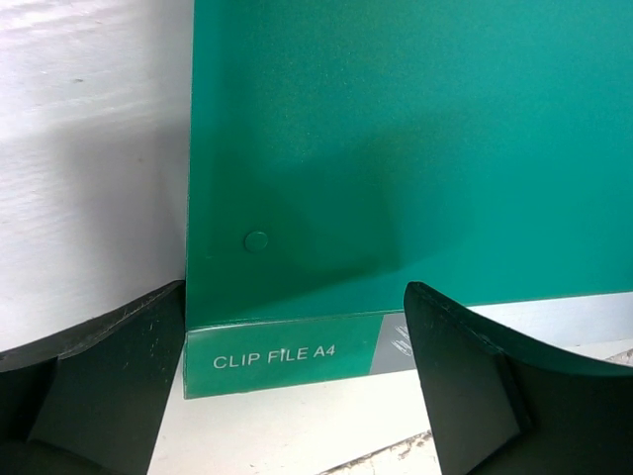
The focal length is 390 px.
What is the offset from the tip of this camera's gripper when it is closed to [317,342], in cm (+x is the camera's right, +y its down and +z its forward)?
(0.8, 2.5, 1.5)

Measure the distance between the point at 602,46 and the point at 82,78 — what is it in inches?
6.84

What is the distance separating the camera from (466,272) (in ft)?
0.568

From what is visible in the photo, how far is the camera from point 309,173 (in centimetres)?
13.0

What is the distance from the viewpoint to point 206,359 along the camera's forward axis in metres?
0.150

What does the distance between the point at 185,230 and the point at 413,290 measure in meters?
0.083

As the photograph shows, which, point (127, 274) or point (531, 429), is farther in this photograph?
point (127, 274)

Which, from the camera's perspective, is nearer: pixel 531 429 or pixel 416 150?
pixel 531 429

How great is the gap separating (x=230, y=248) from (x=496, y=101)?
0.109 meters

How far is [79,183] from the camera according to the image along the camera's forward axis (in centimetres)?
11.5

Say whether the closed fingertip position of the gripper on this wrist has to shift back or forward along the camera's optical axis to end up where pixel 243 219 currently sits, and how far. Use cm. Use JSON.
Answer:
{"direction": "back", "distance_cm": 1.9}

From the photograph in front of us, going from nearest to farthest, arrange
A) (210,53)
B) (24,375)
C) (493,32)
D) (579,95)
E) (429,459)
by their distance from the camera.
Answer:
(24,375) < (210,53) < (493,32) < (579,95) < (429,459)

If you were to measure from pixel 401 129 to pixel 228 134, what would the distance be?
0.058 m

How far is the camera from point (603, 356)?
0.943ft

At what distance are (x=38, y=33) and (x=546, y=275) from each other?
0.217 m

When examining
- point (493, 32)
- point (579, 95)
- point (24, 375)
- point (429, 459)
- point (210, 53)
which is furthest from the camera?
point (429, 459)

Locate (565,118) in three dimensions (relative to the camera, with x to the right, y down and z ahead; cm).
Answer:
(10.0, -5.0, 15.1)

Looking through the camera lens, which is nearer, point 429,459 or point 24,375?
point 24,375

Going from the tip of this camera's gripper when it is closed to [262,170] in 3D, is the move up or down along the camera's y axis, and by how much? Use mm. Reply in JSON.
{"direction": "up", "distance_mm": 40}

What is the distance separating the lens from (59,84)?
3.94 inches

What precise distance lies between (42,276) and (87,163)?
44 millimetres

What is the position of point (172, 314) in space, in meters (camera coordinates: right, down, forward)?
(-0.047, 0.024, 0.130)

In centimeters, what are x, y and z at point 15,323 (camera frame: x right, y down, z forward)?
(-10.4, 2.8, 13.3)

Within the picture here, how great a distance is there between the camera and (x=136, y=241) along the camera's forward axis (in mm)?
130

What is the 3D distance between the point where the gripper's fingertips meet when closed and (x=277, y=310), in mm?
12

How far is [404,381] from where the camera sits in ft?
0.749

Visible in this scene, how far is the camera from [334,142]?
12.8 centimetres
